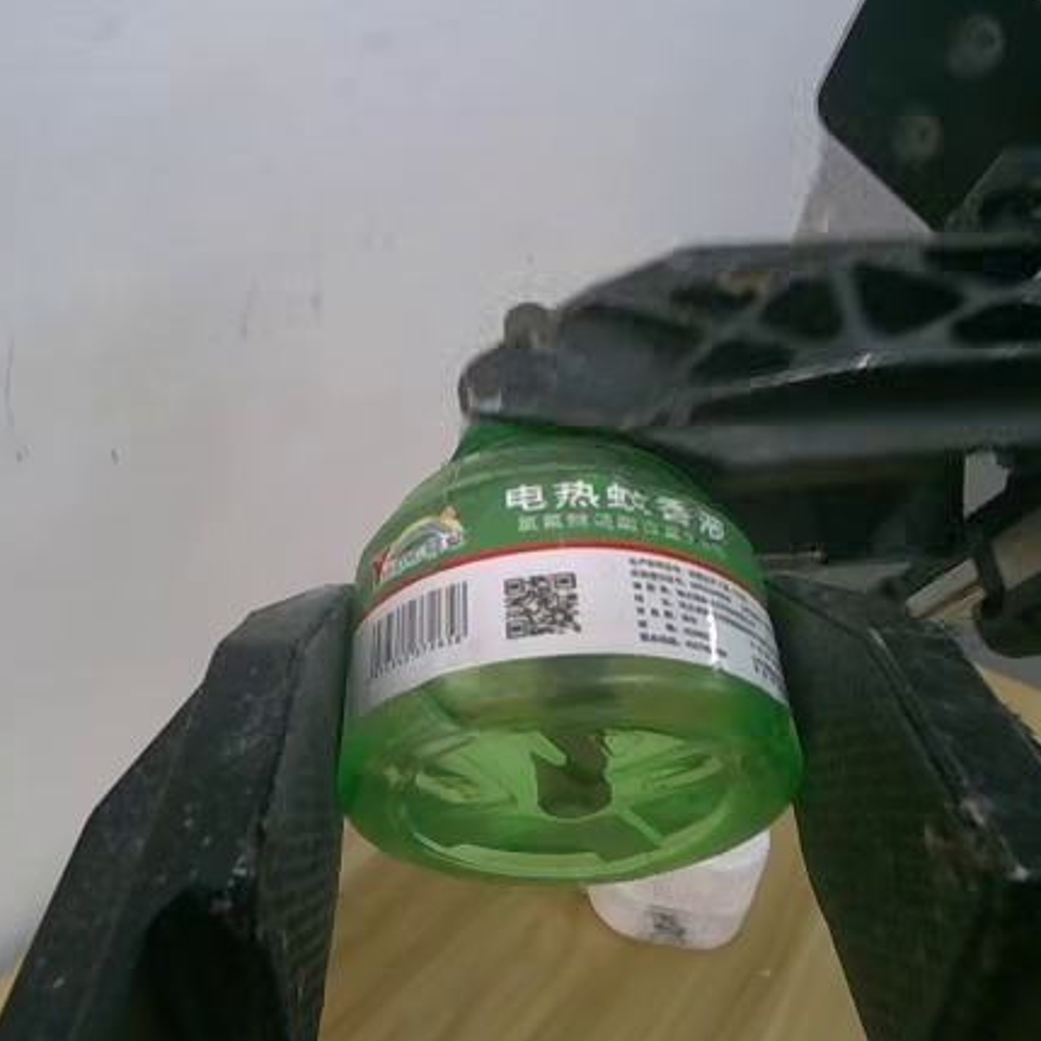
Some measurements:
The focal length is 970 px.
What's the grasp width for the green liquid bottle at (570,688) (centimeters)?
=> 4.1 cm
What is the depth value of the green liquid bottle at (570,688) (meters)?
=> 0.074 m
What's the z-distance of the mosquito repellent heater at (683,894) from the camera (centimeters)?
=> 32.4 cm
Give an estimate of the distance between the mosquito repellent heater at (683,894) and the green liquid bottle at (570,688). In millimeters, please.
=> 280 mm
